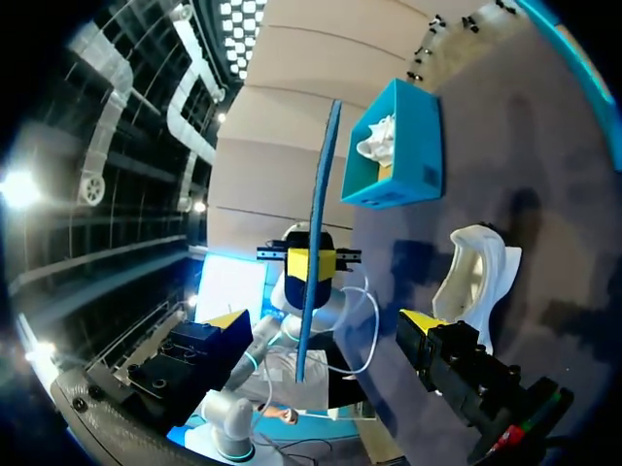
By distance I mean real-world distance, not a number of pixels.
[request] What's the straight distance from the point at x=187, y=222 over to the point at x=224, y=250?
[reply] 4.93 m
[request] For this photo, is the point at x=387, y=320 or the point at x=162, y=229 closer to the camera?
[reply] The point at x=387, y=320
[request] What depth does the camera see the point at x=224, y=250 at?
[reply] 1.96 m
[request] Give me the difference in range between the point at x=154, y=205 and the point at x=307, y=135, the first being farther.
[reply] 2.06 m
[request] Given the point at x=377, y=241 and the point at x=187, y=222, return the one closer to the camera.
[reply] The point at x=377, y=241
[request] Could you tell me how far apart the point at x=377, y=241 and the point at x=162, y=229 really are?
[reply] 5.89 m
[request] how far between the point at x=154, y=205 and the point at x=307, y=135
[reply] 4.65 m
